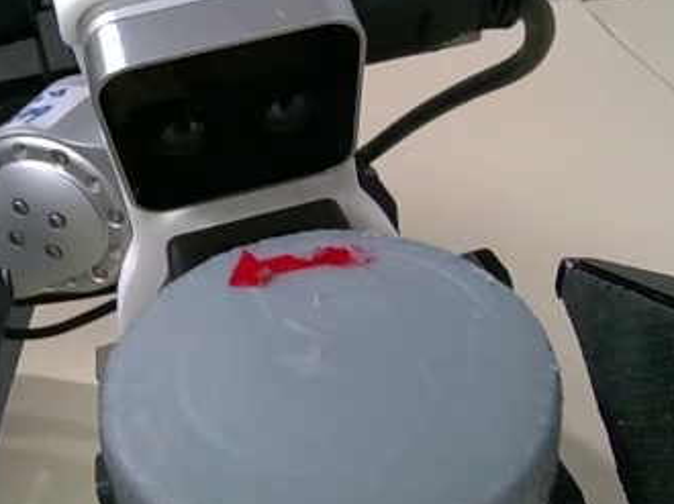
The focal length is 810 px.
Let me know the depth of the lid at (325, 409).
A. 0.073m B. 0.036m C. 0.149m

A

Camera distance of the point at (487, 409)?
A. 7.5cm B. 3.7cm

A

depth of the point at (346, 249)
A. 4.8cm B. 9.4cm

B

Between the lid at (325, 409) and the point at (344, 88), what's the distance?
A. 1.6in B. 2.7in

B

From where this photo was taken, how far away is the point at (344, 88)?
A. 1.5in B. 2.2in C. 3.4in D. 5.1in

D

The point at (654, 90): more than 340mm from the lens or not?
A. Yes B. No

A

